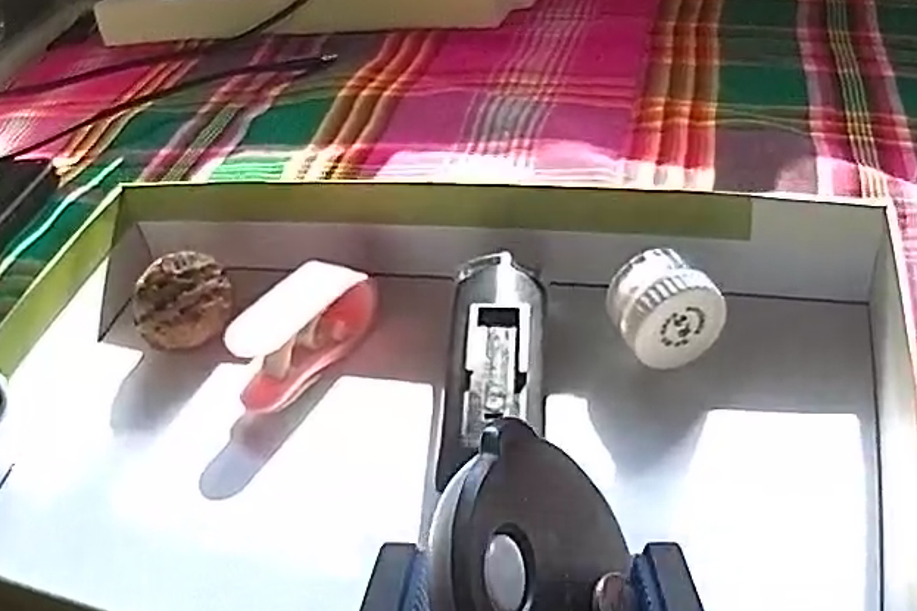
Which one's further back, the box located at x=139, y=526 or the dark round disc located at x=514, y=513? the box
Ignore everything else; how wide is the white cap located at x=661, y=301? 2.6 cm
camera to the white cap located at x=661, y=301 distance pls 22.1 cm
